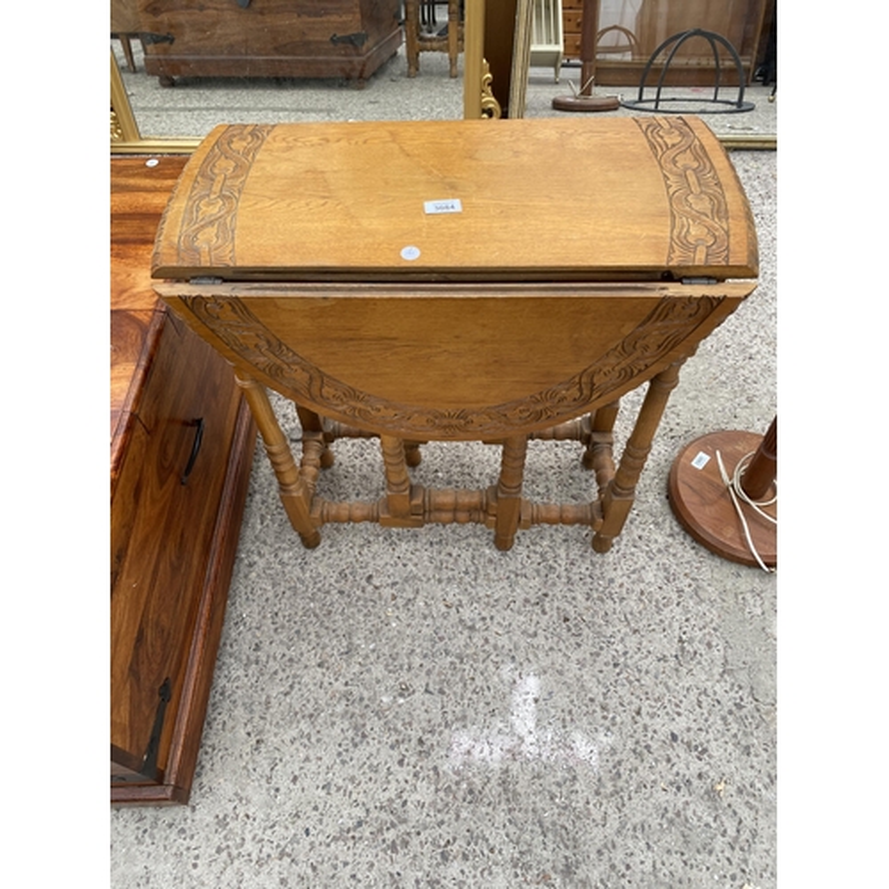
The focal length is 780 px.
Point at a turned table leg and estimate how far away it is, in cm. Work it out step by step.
Location: (633, 459)
Edge pixels: (598, 552), (678, 361)
Apparent size = sqrt((678 - 598)^2 + (552 - 361)^2) = 207 px
Physical size ≈ 31.1 cm
Depth = focal length * physical size / apparent size = 780 * 31.1 / 207 = 117.2 cm
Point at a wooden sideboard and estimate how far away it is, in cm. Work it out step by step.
Location: (164, 509)
Edge pixels: (164, 157), (169, 802)
Apparent size = sqrt((169 - 164)^2 + (802 - 157)^2) = 645 px
Physical size ≈ 91.2 cm
Depth = focal length * physical size / apparent size = 780 * 91.2 / 645 = 110.3 cm
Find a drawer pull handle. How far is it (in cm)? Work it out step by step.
Location: (194, 448)
Edge pixels: (184, 484), (201, 416)
Apparent size = sqrt((201 - 184)^2 + (484 - 416)^2) = 70 px
Physical size ≈ 10.8 cm
Depth = focal length * physical size / apparent size = 780 * 10.8 / 70 = 120.3 cm
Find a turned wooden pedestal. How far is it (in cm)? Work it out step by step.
Location: (717, 500)
Edge pixels: (715, 432), (742, 564)
Apparent size = sqrt((742 - 715)^2 + (564 - 432)^2) = 135 px
Physical size ≈ 23.4 cm
Depth = focal length * physical size / apparent size = 780 * 23.4 / 135 = 135.2 cm
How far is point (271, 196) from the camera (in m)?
0.933
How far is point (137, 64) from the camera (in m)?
1.641
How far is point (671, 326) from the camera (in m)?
0.920
